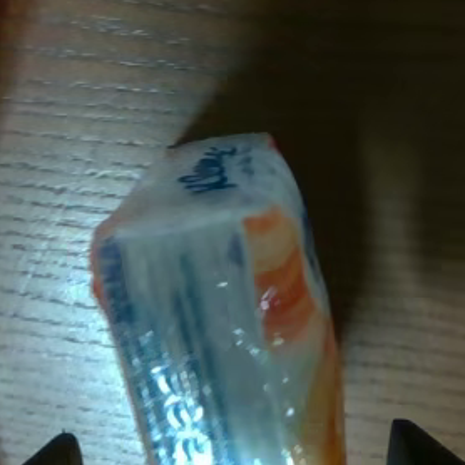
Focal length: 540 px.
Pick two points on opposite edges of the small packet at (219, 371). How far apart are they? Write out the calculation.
Physical span ≈ 3.2 cm
Edge pixels: (131, 394), (335, 343)
Span in pixels = √((335 - 131)² + (394 - 343)²) = 210 px
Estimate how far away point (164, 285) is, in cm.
7.2
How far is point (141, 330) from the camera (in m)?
0.074
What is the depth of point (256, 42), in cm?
10.4
